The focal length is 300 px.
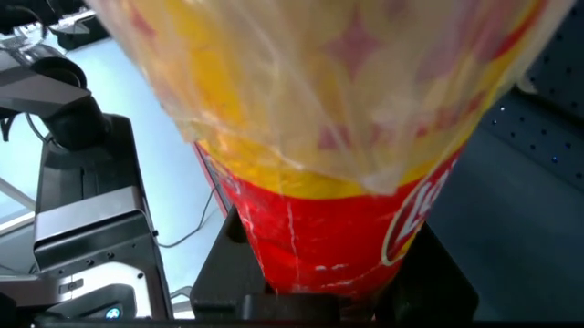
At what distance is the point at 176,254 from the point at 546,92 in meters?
1.346

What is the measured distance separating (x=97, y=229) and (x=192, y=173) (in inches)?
45.86

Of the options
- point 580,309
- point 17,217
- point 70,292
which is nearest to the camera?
point 580,309

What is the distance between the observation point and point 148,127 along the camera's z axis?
1.845 m

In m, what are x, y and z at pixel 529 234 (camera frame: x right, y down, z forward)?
(0.245, 0.071, 0.299)

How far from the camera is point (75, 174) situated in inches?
19.29

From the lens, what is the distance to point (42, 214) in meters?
0.435

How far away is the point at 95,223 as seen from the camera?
0.434 meters

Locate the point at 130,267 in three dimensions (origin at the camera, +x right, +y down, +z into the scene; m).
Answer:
(-0.217, 0.142, 0.409)

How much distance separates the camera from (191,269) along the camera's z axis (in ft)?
4.140

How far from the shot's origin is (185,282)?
1.229 metres

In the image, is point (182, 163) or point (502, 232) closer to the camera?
point (502, 232)

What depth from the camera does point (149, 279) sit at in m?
0.402

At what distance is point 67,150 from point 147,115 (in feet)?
5.000

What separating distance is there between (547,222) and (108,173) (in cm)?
60.0

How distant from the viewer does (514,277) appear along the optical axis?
27.8cm

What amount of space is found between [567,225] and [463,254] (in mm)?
112

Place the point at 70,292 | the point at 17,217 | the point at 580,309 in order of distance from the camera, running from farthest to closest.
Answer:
the point at 17,217 → the point at 70,292 → the point at 580,309

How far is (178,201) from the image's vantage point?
1481mm

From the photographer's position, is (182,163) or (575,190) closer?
(575,190)

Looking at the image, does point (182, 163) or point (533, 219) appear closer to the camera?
point (533, 219)

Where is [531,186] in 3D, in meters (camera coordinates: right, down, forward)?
(0.269, 0.024, 0.326)
